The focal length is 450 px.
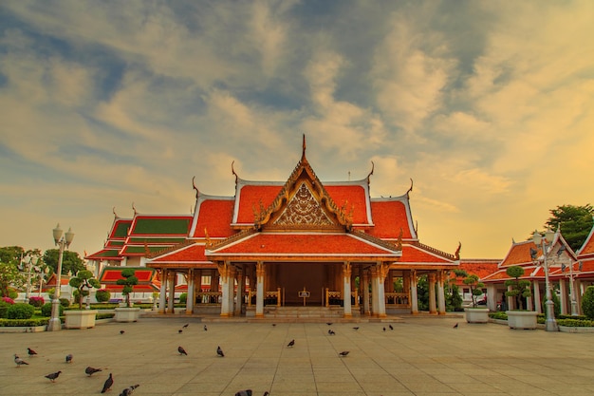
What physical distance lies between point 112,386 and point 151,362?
8.01 feet

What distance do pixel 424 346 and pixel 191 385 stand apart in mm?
7363

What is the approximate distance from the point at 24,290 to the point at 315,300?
4557 centimetres

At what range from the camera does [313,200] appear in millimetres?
23781

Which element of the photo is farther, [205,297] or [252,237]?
[205,297]

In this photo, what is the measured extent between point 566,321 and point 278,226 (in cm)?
1338

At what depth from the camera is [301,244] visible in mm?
22047

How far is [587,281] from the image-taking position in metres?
28.0

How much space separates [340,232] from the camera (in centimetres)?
2352

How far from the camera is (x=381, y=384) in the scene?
7277 mm

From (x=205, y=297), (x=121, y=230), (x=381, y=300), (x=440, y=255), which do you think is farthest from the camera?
(x=121, y=230)

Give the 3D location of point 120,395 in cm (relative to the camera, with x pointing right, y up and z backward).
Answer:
(-234, -262, -594)

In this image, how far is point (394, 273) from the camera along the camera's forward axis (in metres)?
30.3

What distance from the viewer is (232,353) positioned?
10727 mm

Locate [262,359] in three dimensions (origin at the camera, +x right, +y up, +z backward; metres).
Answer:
(-0.76, -3.53, -9.79)

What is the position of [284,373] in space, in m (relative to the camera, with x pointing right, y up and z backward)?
(-0.23, -3.19, -8.13)

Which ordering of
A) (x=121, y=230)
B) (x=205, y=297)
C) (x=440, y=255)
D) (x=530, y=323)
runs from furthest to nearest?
(x=121, y=230)
(x=205, y=297)
(x=440, y=255)
(x=530, y=323)

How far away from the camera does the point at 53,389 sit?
6.83m

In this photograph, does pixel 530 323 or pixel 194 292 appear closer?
pixel 530 323

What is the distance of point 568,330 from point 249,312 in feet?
45.7

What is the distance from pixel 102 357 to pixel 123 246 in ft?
150

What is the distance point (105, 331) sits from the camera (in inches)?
660

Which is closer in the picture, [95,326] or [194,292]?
[95,326]
